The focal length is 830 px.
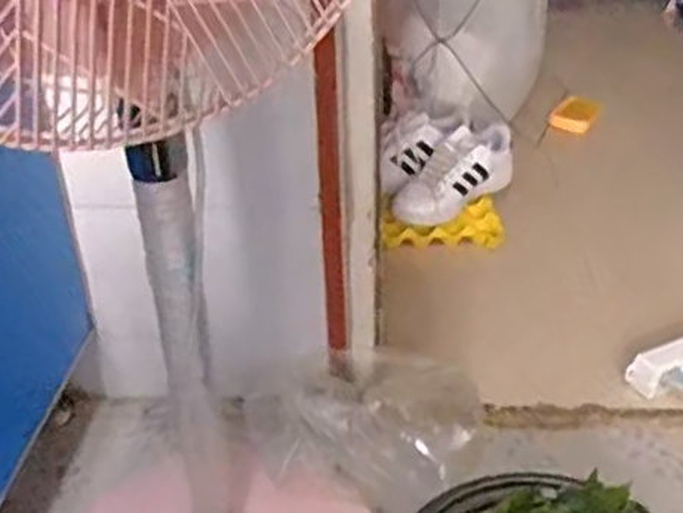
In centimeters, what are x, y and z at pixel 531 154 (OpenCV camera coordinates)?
(39.3, -21.0, 172.3)

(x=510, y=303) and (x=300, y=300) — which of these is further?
(x=510, y=303)

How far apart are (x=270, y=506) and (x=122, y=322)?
36.0 centimetres

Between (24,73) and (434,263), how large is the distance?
1.013 metres

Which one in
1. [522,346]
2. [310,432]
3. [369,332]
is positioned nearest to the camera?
[310,432]

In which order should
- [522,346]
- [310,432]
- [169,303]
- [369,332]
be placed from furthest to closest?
[522,346], [369,332], [310,432], [169,303]

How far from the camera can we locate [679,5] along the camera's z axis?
8.554 ft

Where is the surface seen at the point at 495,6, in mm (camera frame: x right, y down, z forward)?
(302, -488, 1628)

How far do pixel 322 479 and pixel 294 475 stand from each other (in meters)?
0.032

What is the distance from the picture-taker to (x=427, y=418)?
943mm

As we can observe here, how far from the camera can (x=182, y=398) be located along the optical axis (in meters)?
0.725

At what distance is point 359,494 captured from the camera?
3.086ft

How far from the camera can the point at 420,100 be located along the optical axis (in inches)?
66.79

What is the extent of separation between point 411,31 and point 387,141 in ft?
1.043

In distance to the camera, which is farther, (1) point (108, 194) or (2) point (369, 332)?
(2) point (369, 332)

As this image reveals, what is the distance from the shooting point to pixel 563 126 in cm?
182.7

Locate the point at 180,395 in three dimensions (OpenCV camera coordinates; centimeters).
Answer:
(-13.9, 11.9, 72.0)

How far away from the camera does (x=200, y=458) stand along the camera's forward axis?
888mm

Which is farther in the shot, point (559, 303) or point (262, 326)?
point (559, 303)

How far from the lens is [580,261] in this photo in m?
1.496

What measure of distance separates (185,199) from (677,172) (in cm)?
154.8

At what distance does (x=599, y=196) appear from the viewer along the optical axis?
169.8 centimetres

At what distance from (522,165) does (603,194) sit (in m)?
0.194
